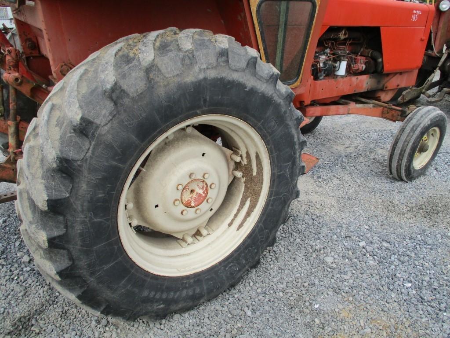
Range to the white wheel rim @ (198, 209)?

266.0 centimetres

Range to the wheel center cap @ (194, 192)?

260.0 centimetres

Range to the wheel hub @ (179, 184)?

252.7 centimetres

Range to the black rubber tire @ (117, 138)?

208.8 centimetres

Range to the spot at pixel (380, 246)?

329.0 centimetres

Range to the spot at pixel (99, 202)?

212.6 centimetres

